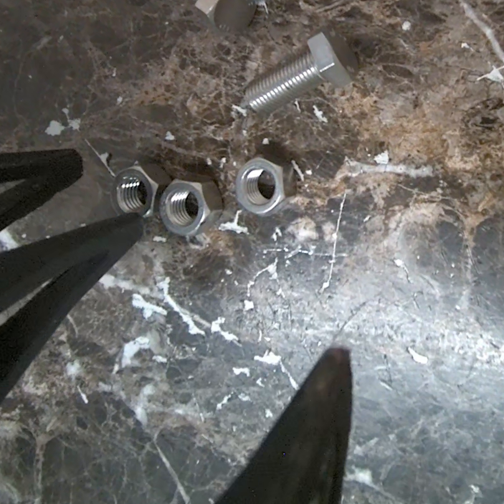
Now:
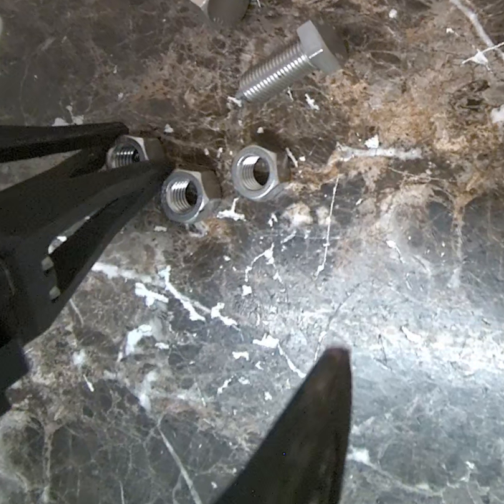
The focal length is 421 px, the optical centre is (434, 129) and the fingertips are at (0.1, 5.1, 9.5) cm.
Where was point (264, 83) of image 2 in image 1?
[271, 93]
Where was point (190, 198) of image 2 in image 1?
[190, 209]
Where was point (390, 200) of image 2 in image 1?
[399, 218]
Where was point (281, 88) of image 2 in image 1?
[288, 99]
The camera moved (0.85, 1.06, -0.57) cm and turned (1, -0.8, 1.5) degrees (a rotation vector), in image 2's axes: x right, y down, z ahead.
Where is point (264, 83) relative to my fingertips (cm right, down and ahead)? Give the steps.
Same point in image 1: (271, 93)
Lens distortion: small
Without the rotation = (271, 93) rotated by (-1, 0.8, -1.5) degrees = (277, 105)
Parallax in y = 105 - 83 = 22 px
Pixels from centre = 105 - 129 = -24 px
Depth = (focal length * move down - pixels from centre * move ahead) / parallax = (421 * 1.06 - (-24) * (-0.57)) / 22 = (446.26 - 13.68) / 22 = 432.58 / 22 = 19.7 cm
Right of the camera ~ -8.0 cm
Down from the camera ~ -2.0 cm
Offset = (right, down, depth) - fingertips = (-8.0, -2.0, 19.7) - (0.1, 5.1, 9.5) = (-8.1, -7.1, 10.2) cm
Between the fingers? no
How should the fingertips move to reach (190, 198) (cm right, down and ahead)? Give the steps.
Same point in image 1: (190, 209)
Lens distortion: small
Without the rotation = (190, 209) rotated by (-1, 0.8, -1.5) degrees = (199, 222)
Parallax in y = 222 - 198 = 24 px
Pixels from centre = 222 - 129 = 93 px
Depth = (focal length * move down - pixels from centre * move ahead) / parallax = (421 * 1.06 - 93 * (-0.57)) / 24 = (446.26 - (-53.01)) / 24 = 499.27 / 24 = 20.8 cm
Right of the camera ~ -12.1 cm
Down from the camera ~ 3.1 cm
Offset = (right, down, depth) - fingertips = (-12.1, 3.1, 20.8) - (0.1, 5.1, 9.5) = (-12.2, -2.0, 11.3) cm
Between the fingers? no
